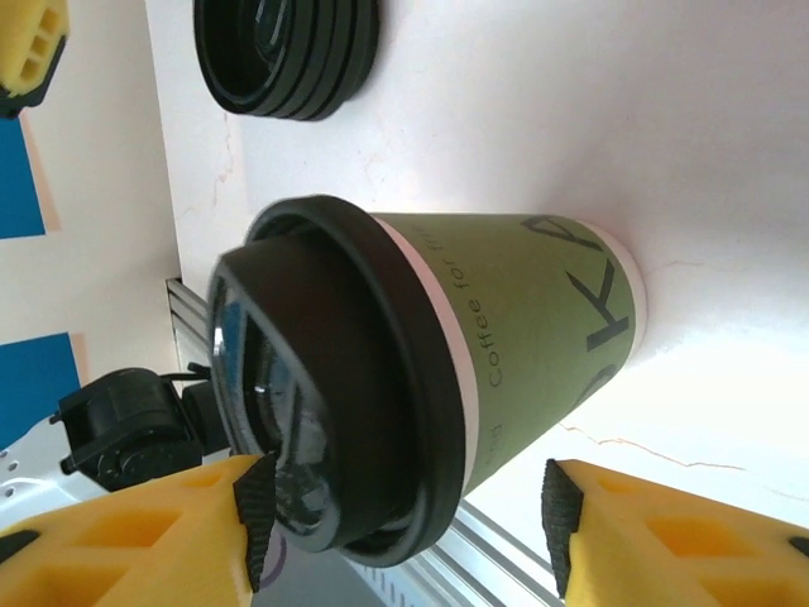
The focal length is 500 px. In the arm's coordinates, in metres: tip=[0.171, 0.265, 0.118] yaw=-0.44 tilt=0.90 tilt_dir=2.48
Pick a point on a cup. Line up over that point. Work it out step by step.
Cup: at (506, 342)
Going straight down, the gripper lands at: (409, 481)
Gap right in the image ≈ 0.000 m
Gap up in the image ≈ 0.022 m
Image right, in the arm's axes = (cos(yaw), sin(yaw)) = (cos(-0.44), sin(-0.44)) = (0.905, -0.426)
Image up, in the arm's axes = (-sin(yaw), cos(yaw)) = (0.426, 0.905)
Move = gap right × image right + gap up × image up = 0.000 × (0.905, -0.426) + 0.022 × (0.426, 0.905) = (0.009, 0.020) m
New position = tip + move = (0.171, 0.265) + (0.009, 0.020) = (0.180, 0.285) m
Distance to move = √(0.009² + 0.020²) = 0.022 m
Lined up to begin with (within 0.02 m)? 0.022 ≥ 0.02, so no
